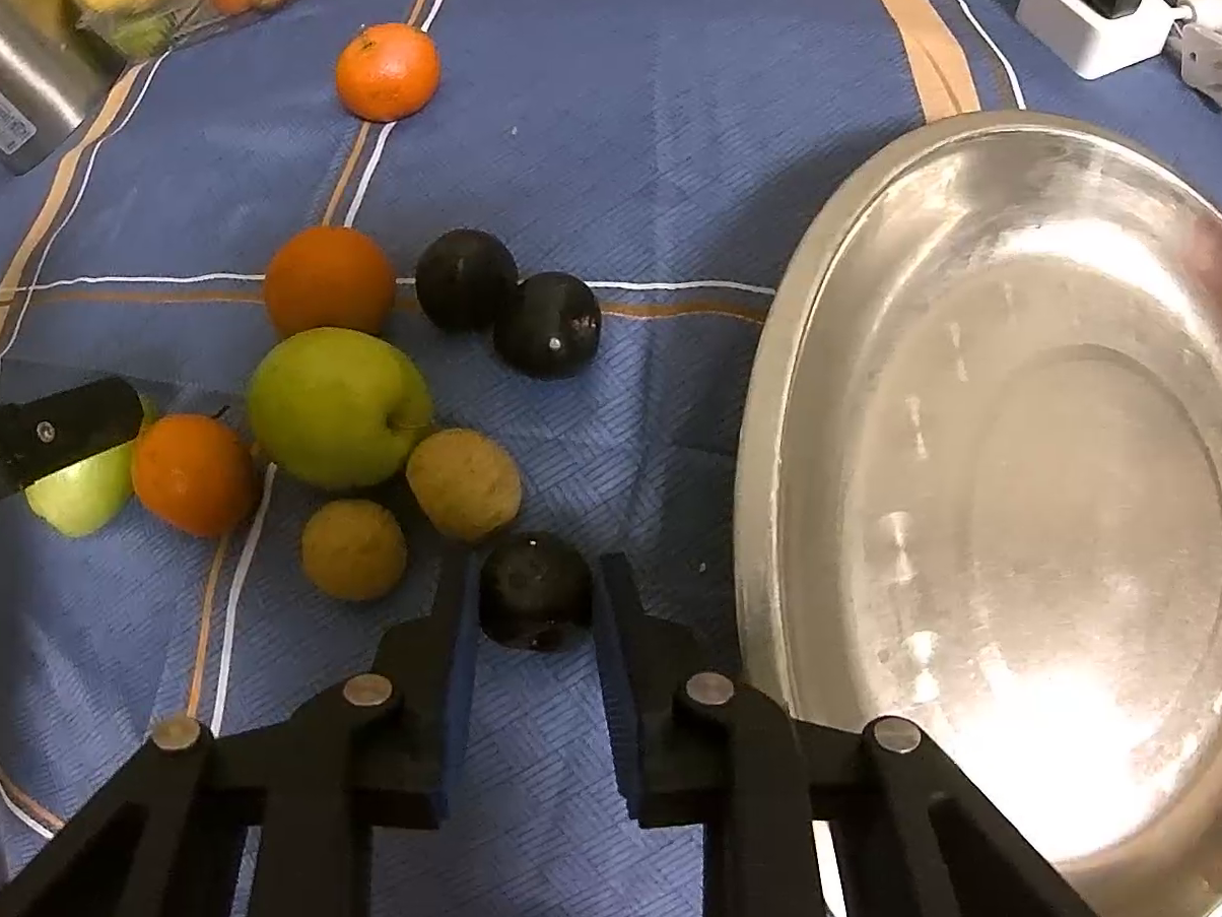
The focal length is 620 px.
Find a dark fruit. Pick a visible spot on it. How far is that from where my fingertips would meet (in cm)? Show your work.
Where the fingertips would meet: at (533, 583), depth ≈ 12.9 cm
Dark fruit: at (534, 591), depth ≈ 12.0 cm
Forward = object depth - fingertip depth = 12.0 - 12.9 = -0.9 cm
Right of the fingertips ≈ 0.0 cm
Down from the fingertips ≈ -0.1 cm
Distance = √(forward² + right² + down²) = √((-0.9)² + 0.0² + (-0.1)²) = 0.9 cm
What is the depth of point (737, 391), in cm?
14.3
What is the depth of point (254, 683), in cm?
14.3
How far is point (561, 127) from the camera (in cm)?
18.8
